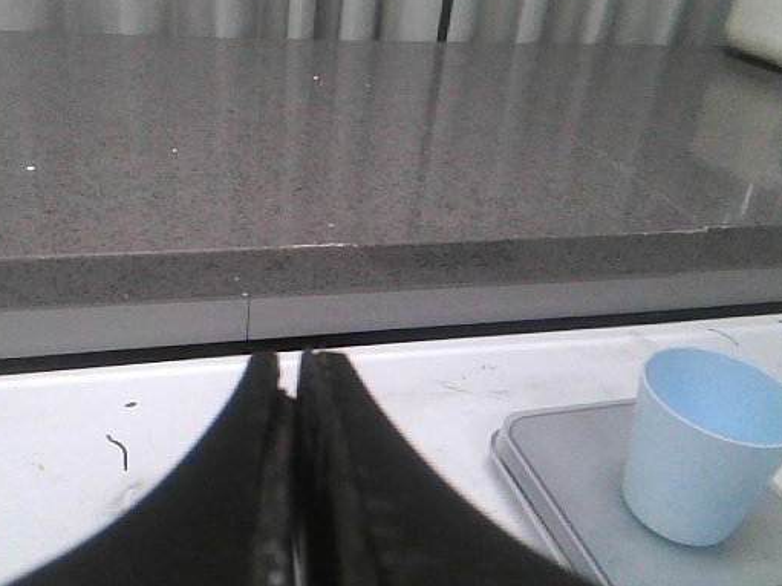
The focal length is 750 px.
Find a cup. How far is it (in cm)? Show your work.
Location: (694, 467)
Edges: (689, 543), (726, 357)
Apparent span = √((726 - 689)² + (543 - 357)²) = 190 px
True span ≈ 9.9 cm
Distance from the camera = focal length · true span / apparent span = 750 · 9.9 / 190 = 39.1 cm
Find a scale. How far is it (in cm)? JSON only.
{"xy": [562, 453], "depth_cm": 45.5}
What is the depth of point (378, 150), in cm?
72.7
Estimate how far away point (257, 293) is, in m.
0.560
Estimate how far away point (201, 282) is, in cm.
54.5
